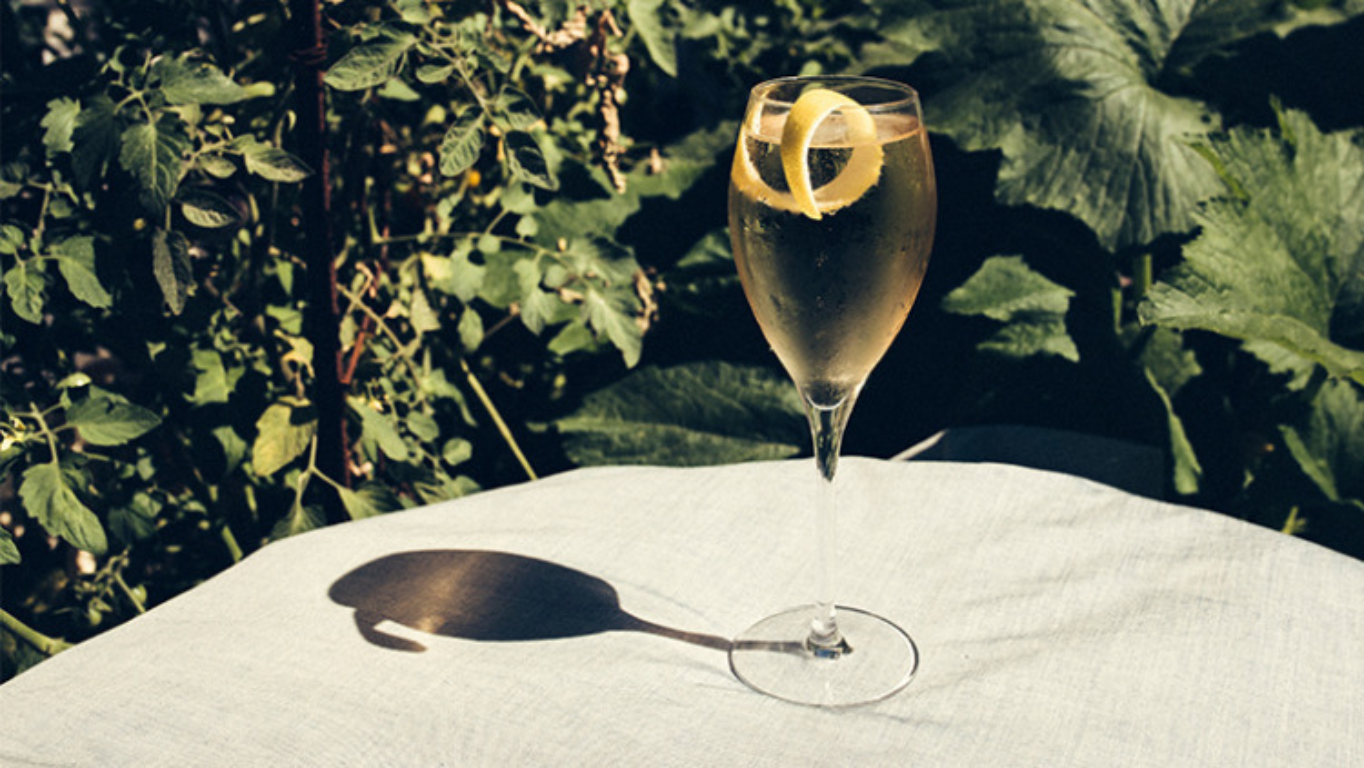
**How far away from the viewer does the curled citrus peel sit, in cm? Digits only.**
65.1

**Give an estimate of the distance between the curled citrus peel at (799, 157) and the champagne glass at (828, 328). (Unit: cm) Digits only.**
6.3

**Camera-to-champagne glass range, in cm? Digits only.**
67.4

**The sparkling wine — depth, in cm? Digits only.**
65.9

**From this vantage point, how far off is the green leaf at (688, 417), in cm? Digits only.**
107.1

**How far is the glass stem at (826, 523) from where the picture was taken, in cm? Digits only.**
70.4

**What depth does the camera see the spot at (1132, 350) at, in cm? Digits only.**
105.3

